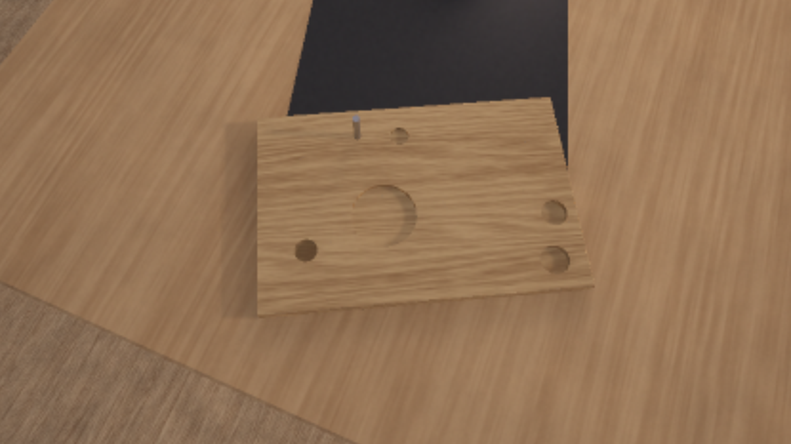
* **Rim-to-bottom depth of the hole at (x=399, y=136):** 3 millimeters
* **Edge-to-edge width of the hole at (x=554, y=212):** 17 millimeters
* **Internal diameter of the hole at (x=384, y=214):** 43 millimeters
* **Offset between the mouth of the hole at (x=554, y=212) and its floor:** 5 millimeters
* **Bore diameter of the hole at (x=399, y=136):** 13 millimeters
